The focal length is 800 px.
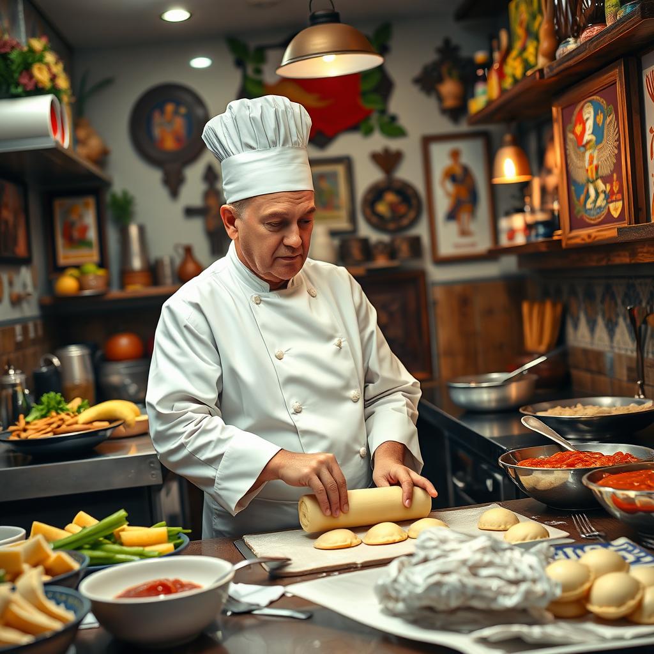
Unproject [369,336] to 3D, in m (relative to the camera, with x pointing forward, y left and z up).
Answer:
(2.09, -0.11, -0.02)

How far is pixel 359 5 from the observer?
4438 mm

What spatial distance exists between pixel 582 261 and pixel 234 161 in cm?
177

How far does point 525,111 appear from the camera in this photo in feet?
11.7

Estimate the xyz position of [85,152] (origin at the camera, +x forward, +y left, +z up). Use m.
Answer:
(4.37, 1.31, 0.95)

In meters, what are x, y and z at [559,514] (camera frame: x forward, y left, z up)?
(1.64, -0.48, -0.38)

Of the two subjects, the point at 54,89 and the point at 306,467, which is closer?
the point at 306,467

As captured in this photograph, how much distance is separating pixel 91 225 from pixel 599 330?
9.40 ft

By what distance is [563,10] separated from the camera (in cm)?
271

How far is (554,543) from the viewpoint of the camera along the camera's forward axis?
1.39 metres

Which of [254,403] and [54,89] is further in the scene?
[54,89]

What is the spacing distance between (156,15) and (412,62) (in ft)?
4.89

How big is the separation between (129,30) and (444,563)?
13.2 feet

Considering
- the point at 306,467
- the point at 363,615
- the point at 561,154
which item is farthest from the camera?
the point at 561,154

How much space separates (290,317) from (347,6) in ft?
9.99

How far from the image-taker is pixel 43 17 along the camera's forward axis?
4.07m

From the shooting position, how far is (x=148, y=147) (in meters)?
4.68

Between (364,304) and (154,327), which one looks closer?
(364,304)

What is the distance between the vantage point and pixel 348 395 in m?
1.95

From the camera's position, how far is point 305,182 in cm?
188

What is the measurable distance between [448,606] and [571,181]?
2.20m

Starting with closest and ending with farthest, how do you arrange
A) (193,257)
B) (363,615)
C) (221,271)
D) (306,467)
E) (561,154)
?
(363,615) → (306,467) → (221,271) → (561,154) → (193,257)

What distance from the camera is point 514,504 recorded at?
176 cm
